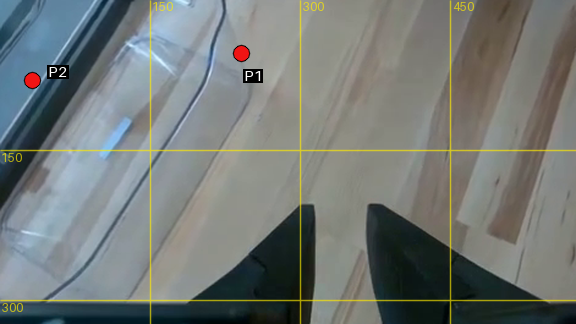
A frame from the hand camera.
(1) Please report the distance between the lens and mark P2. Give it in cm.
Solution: 39.4 cm.
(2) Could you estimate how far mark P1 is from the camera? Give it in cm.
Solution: 37.0 cm.
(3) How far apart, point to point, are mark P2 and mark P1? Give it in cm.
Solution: 20.8 cm.
